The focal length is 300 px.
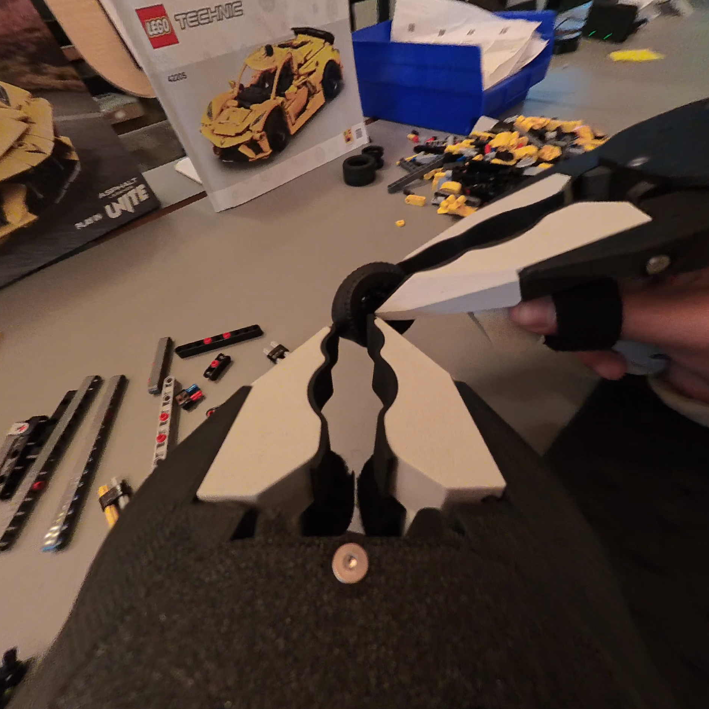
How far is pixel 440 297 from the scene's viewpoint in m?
0.127

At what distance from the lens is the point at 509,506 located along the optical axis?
6.2cm

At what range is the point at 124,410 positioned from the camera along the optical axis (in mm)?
232

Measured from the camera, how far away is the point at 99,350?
0.272 metres

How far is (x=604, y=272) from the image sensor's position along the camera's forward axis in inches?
3.81

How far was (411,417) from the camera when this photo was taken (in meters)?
0.083

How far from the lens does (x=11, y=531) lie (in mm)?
184

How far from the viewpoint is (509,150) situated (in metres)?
0.328

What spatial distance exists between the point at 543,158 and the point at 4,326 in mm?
591

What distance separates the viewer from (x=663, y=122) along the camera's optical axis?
4.81 inches

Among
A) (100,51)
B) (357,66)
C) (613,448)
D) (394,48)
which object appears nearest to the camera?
(613,448)

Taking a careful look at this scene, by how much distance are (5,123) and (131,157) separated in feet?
0.337

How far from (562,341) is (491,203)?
0.257 ft

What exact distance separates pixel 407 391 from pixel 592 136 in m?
0.498

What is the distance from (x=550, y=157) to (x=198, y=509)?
17.52 inches

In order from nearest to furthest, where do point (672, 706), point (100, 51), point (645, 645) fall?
1. point (672, 706)
2. point (645, 645)
3. point (100, 51)

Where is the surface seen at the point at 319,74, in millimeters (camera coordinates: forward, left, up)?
(396, 45, 367)

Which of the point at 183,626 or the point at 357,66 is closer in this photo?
the point at 183,626

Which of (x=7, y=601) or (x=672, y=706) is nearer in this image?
(x=672, y=706)

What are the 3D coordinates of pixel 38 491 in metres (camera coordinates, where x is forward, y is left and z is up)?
(0.200, 0.205, -0.089)

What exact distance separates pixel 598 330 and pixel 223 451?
5.36 inches

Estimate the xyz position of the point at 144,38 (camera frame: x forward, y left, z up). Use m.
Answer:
(0.280, 0.193, 0.291)

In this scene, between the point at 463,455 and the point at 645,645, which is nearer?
the point at 463,455
